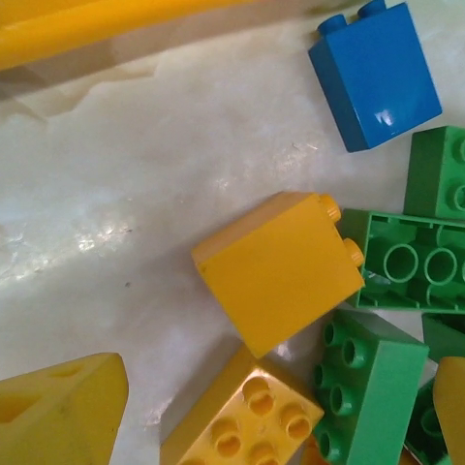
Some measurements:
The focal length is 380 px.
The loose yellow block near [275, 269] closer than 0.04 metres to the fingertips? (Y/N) Y
